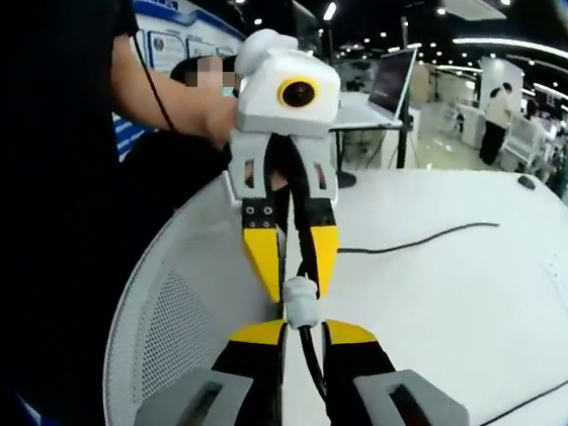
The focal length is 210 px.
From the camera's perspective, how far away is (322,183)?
160 mm

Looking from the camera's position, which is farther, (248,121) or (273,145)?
(273,145)

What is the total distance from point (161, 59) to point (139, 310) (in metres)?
2.029

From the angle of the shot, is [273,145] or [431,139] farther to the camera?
[431,139]

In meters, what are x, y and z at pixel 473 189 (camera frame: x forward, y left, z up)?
(0.450, -0.561, 0.075)

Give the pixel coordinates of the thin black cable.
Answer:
(314,355)

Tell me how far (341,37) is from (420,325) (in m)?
5.727

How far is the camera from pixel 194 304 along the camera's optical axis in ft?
0.734

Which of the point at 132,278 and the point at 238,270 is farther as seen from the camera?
the point at 238,270

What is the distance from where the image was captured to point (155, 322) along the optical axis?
167 millimetres

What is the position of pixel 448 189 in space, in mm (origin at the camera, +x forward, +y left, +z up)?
(469, -456, 69)

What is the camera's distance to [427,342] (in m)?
0.194

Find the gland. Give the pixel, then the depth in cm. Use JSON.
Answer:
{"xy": [299, 302], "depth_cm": 11.7}

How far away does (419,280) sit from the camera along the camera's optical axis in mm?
277

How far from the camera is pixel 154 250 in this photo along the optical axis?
0.672ft

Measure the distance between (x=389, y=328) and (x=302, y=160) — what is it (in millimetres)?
240

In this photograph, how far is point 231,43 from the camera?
2409 millimetres

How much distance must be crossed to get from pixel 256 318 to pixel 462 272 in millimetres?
349

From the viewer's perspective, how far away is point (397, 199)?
0.461 meters
